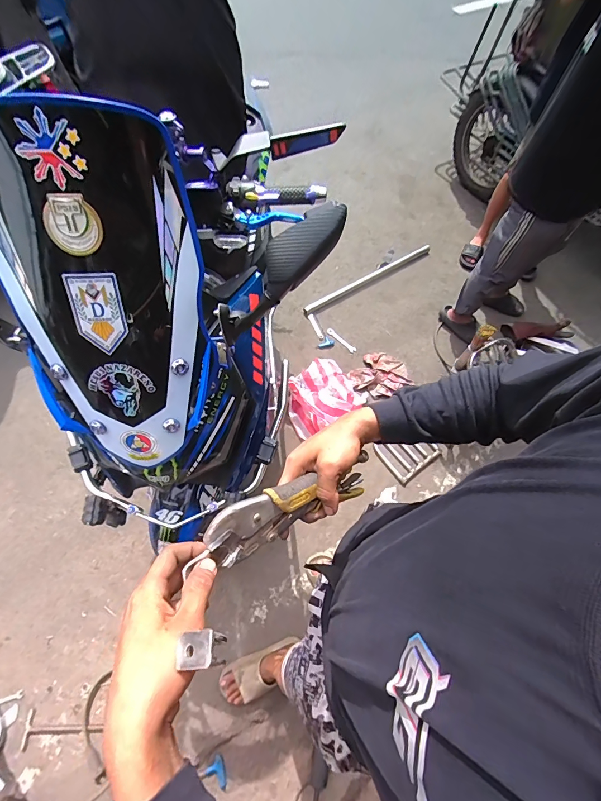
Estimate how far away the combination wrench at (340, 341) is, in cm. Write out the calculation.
Opposite edges: (326, 330), (356, 352)
Physical size across the view ≈ 19.5 cm
Apparent size = √((356 − 326)² + (352 − 330)²) = 37 px
Focal length ≈ 360 px
Depth = focal length × physical size ÷ apparent size = 360 × 19.5 ÷ 37 = 189.7 cm
